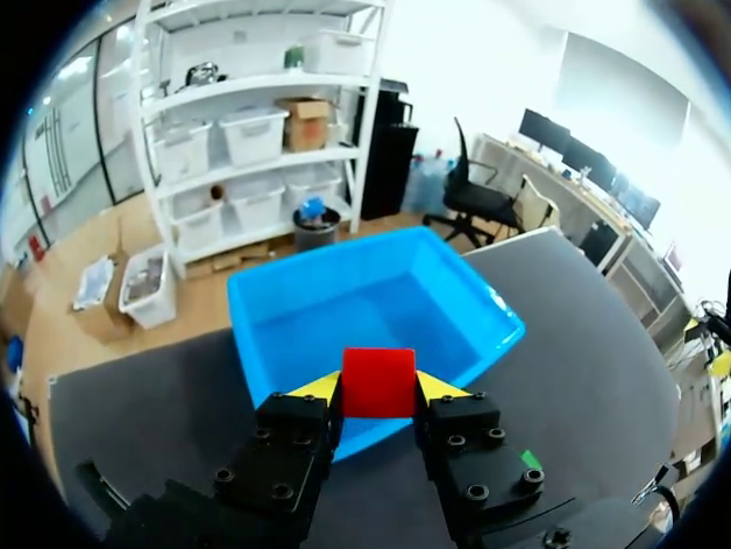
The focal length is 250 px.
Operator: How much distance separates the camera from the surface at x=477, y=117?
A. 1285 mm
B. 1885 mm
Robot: B.
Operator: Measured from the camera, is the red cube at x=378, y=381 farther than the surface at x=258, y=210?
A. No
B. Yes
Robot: A.
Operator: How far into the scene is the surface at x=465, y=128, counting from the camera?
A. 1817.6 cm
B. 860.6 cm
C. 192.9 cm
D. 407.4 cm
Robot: C.
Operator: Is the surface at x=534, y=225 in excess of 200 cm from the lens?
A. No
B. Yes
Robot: A.
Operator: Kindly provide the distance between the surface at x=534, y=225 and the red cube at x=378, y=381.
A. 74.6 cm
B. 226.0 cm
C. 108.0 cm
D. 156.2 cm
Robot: D.
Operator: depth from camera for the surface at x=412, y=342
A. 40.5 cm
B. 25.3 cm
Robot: B.
